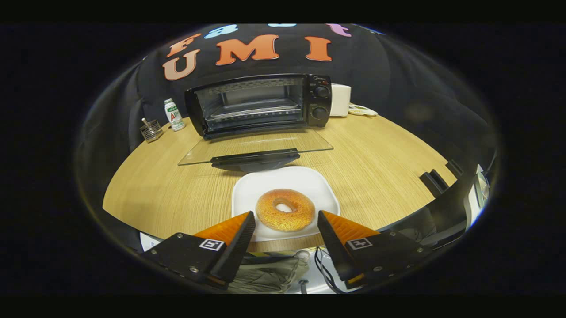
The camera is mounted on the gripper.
What's nearer the camera in this picture, the white bottle at pixel (174,115) or the white square plate at pixel (283,181)? The white square plate is in front.
Check which of the golden sugared doughnut at pixel (285,209) and the spot at (243,248) is farther from the camera. The golden sugared doughnut at pixel (285,209) is further away.
Checking: how far is the white box at pixel (340,100) from my camera right now? That's 16.1 inches.
Checking: how far is the spot at (403,211) from my camera right now? It's roughly 5.8 inches from the lens.
What is the true 3D distance from the white bottle at pixel (174,115) to the white square plate at pixel (283,181)? ~23.1 inches
